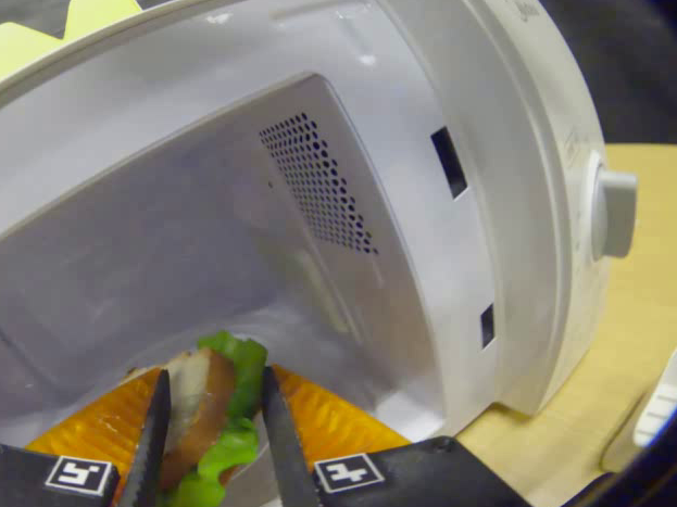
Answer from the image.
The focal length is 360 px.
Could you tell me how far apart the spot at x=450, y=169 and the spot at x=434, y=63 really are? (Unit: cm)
3.7 cm
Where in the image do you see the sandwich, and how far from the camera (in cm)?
x=208, y=418, 10.2 cm
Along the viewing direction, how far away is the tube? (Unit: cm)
not found
